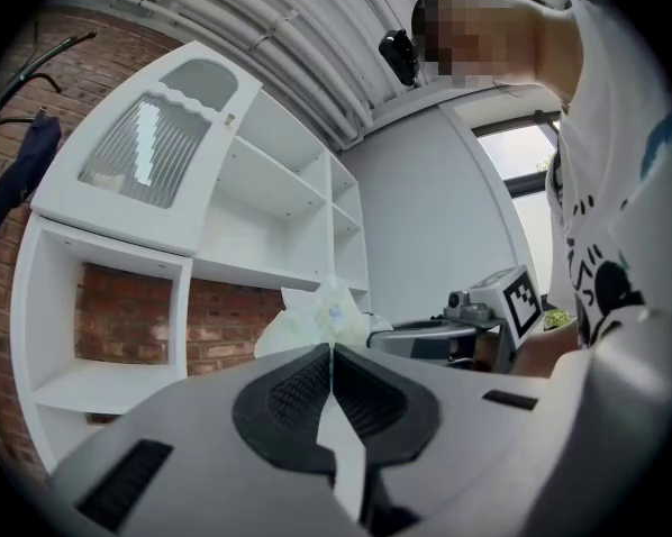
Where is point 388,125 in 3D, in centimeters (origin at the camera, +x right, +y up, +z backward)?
(50.7, 134.9, -127.2)

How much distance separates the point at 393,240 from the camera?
108.9cm

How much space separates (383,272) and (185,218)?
1.048 meters

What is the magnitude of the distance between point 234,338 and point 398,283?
3.000 ft

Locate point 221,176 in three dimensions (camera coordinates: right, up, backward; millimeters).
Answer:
(-371, 297, -444)

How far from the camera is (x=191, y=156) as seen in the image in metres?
0.226

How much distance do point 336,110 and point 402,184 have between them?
74.8cm

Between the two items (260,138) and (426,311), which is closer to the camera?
(260,138)

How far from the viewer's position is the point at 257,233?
0.628 m

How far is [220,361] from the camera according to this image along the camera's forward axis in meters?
0.480

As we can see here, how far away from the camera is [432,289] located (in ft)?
2.964

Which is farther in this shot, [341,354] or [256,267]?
[256,267]

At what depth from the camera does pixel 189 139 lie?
221 mm

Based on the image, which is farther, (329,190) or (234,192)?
(329,190)

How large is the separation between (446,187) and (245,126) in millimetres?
1177

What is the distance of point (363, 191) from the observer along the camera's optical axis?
4.262 feet

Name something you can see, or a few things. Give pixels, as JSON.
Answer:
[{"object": "pack", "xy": [318, 317]}]

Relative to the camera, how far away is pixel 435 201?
962 mm
